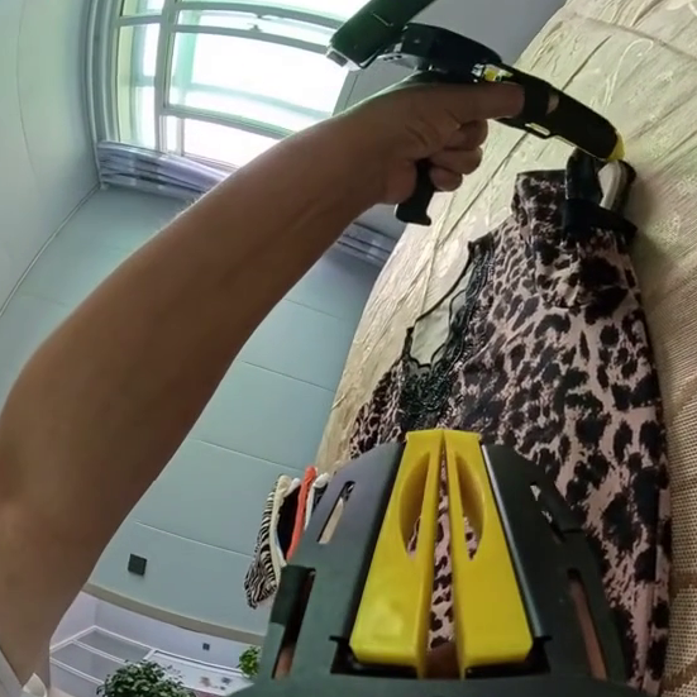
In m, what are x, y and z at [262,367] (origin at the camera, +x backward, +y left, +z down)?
(-2.496, 0.601, 0.112)

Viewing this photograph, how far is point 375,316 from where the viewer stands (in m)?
1.53

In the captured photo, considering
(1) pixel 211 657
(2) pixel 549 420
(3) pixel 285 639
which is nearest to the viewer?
(3) pixel 285 639

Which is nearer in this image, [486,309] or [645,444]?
[645,444]

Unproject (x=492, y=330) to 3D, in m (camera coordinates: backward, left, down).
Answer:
(-0.394, -0.166, -0.026)

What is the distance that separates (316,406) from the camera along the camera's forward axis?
7.992 feet

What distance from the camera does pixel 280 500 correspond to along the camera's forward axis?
3.823 ft

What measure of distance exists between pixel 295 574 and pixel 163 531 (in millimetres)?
2347

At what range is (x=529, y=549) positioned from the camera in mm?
60

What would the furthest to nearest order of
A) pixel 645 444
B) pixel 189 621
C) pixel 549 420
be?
pixel 189 621 → pixel 549 420 → pixel 645 444

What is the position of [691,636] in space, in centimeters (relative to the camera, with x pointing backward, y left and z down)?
(-5.7, -13.0, 10.6)

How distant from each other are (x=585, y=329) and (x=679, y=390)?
0.10m

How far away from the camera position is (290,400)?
2420 mm

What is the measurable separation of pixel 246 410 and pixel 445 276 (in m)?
1.94

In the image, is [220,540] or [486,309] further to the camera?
[220,540]

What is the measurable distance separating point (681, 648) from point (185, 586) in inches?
93.06

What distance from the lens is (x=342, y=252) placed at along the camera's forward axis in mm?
3062

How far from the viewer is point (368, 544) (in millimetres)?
71

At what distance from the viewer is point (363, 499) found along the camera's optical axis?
8.5 centimetres

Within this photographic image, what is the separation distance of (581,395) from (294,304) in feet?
8.76

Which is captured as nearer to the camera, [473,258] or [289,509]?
[473,258]

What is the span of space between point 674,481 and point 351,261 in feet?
10.04

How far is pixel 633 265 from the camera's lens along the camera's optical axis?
19.6 centimetres
